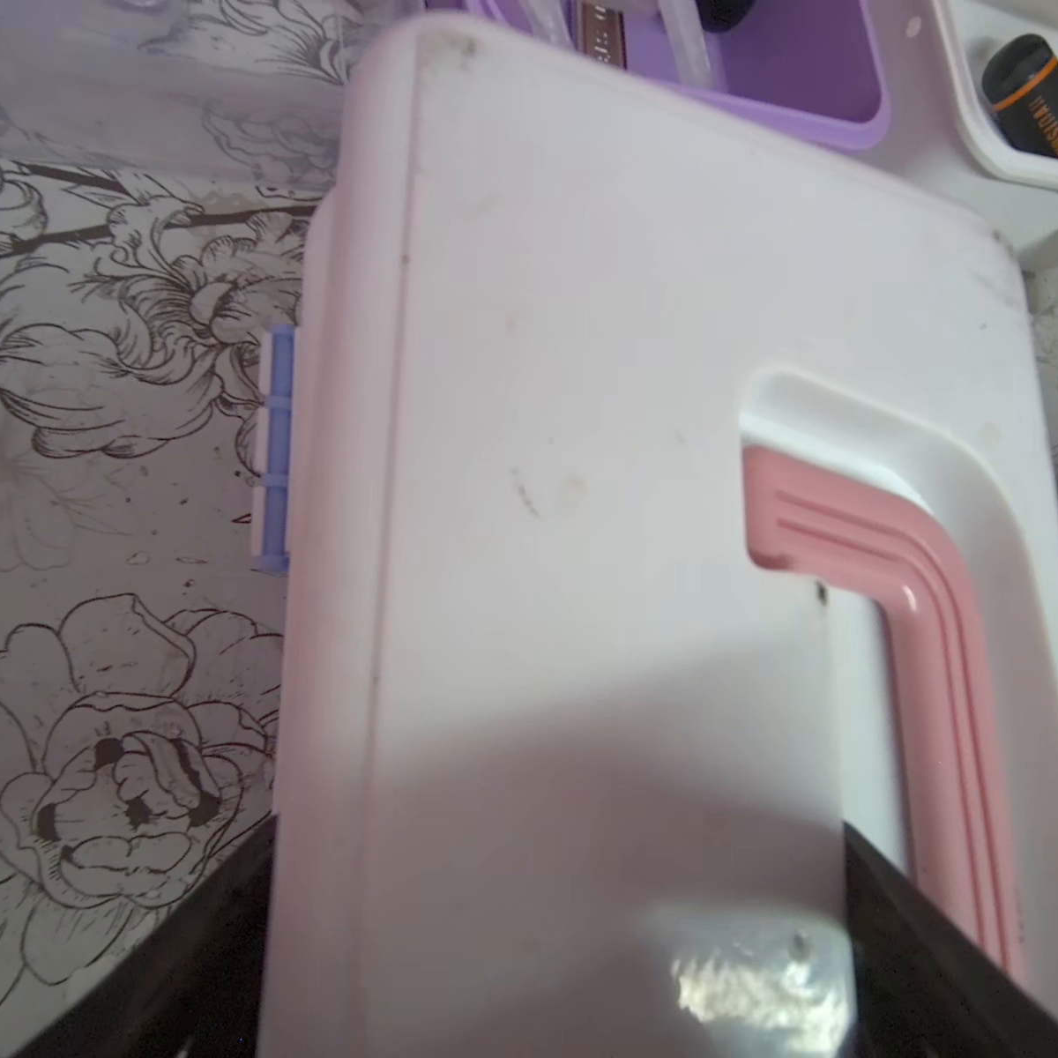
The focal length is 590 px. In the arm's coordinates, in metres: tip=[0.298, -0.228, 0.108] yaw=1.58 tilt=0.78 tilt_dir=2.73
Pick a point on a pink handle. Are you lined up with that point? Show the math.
Pink handle: pixel (923, 642)
Spot straight below the gripper: (564, 854)
Offset right in the picture ~ 0.051 m
Offset up in the picture ~ 0.031 m
Picture right, in the arm's axes = (cos(yaw), sin(yaw)) = (cos(1.58), sin(1.58)) = (-0.009, 1.000)
Picture up, in the arm's axes = (-sin(yaw), cos(yaw)) = (-1.000, -0.009)
Move = offset right * picture right + offset up * picture up = 0.051 * (-0.009, 1.000) + 0.031 * (-1.000, -0.009) = (-0.031, 0.051) m
New position = tip + move = (0.298, -0.228) + (-0.031, 0.051) = (0.267, -0.177) m
Length of the move = sqrt((-0.031)**2 + 0.051**2) = 0.060 m
Lined up (within 0.02 m)? 0.060 >= 0.02, so no
